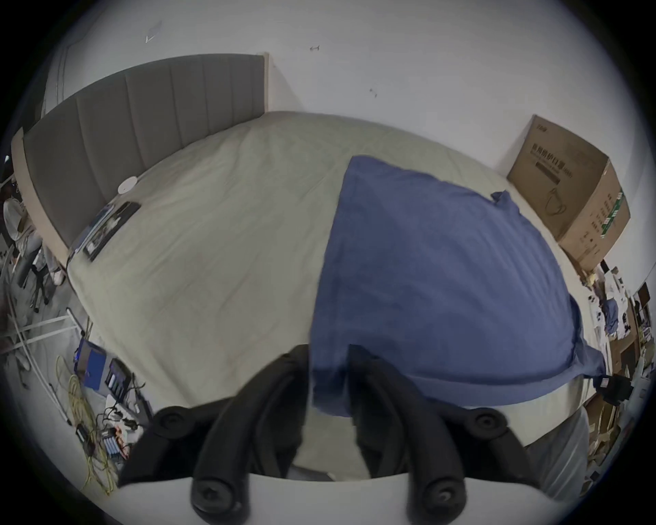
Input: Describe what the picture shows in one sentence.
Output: A black two-fingered gripper reaches toward a blue cloth lying on a bed with a pale beige-green sheet and a grey headboard, with a cardboard box on the right and cluttered cables and equipment on the floor at the left.
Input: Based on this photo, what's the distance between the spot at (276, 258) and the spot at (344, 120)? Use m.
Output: 0.883 metres
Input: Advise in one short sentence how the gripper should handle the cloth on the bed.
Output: Pinch it by an edge or corner and lift it slowly so it doesn't bunch up.
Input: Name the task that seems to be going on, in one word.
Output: Folding
